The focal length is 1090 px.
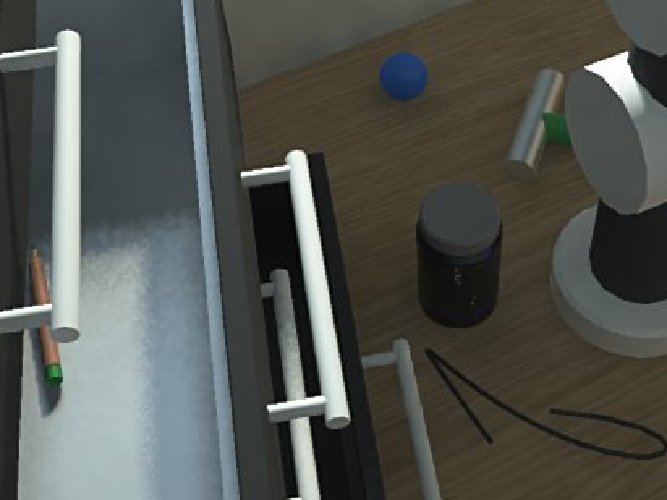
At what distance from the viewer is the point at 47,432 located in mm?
556

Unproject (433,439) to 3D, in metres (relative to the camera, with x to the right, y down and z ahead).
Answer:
(0.071, 0.134, 0.776)

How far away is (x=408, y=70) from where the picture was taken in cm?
93.7

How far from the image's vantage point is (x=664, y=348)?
788 millimetres

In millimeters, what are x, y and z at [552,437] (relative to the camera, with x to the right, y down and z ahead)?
(155, 132, 769)

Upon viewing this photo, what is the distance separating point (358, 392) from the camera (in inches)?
27.02

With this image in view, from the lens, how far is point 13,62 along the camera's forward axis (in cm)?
49.3

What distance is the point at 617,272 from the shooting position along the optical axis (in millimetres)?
770

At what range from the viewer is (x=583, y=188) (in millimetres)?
897

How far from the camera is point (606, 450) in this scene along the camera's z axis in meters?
0.756

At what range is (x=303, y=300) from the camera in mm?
842

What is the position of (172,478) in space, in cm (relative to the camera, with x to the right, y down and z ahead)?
(-7.7, 11.0, 53.6)
